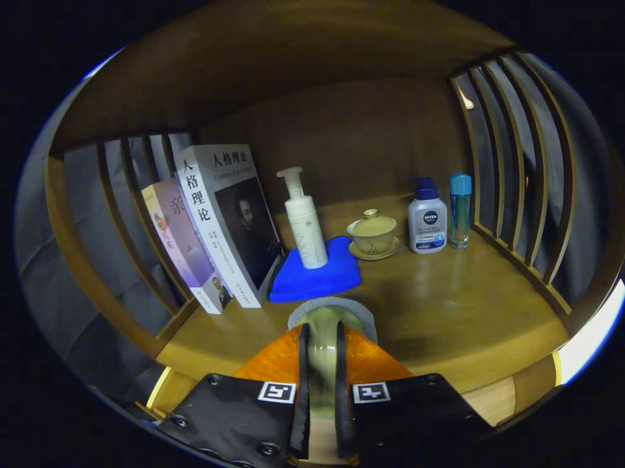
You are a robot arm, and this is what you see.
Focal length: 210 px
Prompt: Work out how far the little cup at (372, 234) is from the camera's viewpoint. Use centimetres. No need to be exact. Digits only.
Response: 31

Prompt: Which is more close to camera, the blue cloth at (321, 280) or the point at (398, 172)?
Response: blue cloth at (321, 280)

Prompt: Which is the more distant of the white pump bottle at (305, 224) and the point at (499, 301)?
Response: white pump bottle at (305, 224)

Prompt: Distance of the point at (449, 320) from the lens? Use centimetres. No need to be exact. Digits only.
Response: 18

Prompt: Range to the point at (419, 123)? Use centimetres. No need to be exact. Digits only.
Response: 30

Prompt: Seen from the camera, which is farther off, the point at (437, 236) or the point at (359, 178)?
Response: point at (359, 178)

